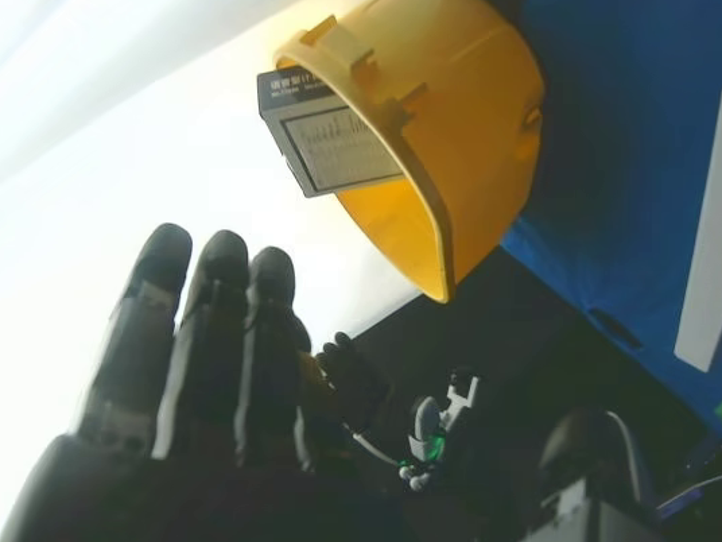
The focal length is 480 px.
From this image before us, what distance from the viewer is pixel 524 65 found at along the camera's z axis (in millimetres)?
275

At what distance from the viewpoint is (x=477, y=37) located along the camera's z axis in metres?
0.262

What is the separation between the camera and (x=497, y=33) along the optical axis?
0.267m

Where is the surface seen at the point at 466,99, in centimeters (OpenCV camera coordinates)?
(5.7, -9.1, 25.7)

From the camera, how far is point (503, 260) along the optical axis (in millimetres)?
554

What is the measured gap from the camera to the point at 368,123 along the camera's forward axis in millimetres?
233

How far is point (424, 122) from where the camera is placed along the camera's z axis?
0.800 feet

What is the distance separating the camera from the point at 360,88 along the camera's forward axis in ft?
0.769

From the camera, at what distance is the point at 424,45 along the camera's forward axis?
251 millimetres

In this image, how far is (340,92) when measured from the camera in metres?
0.234
